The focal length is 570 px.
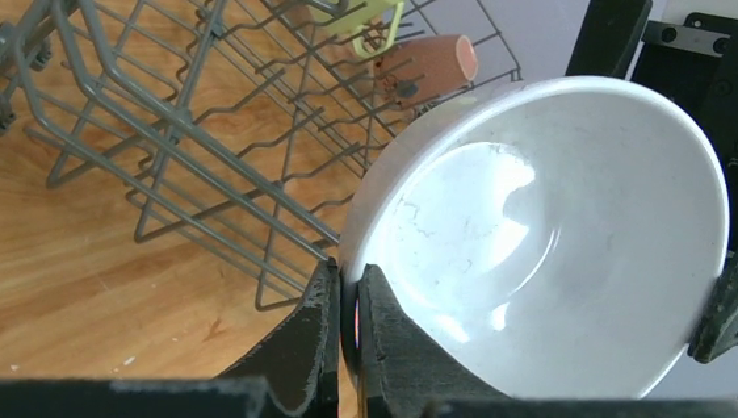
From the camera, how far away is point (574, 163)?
165 millimetres

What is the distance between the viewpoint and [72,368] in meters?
0.33

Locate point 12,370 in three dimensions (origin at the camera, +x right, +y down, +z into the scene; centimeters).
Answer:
(-19.5, 8.8, 30.4)

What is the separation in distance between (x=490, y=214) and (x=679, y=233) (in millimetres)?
53

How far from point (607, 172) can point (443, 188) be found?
4.7 centimetres

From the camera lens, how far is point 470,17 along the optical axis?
0.86 metres

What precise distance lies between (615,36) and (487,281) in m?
0.11

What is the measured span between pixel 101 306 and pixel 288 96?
285 millimetres

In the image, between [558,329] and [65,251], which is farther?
[65,251]

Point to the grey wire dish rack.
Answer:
(184, 54)

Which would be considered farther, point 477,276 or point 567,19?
point 567,19

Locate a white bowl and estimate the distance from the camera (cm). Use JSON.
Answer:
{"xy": [552, 239], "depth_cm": 17.9}

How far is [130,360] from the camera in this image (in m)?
0.36

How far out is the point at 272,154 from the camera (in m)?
0.54

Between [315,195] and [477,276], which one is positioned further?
[315,195]

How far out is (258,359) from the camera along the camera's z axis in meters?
0.08

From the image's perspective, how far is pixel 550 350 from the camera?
177 millimetres

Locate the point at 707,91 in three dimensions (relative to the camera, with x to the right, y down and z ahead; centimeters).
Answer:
(13.2, -4.6, 22.2)

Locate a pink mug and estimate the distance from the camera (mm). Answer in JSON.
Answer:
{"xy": [434, 62], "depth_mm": 636}

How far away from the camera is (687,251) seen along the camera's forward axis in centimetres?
16.2
